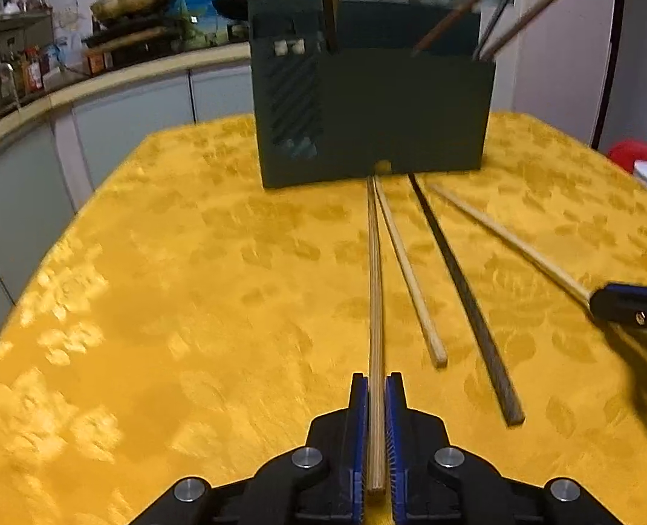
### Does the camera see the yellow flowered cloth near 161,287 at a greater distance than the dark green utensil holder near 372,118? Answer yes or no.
no

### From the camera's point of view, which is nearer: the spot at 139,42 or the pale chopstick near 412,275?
pale chopstick near 412,275

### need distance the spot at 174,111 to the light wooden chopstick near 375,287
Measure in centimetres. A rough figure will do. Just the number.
92

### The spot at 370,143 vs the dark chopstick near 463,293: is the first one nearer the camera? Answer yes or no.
no

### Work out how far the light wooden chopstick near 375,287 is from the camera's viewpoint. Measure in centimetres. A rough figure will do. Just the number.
20

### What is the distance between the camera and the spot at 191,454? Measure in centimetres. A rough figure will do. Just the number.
13

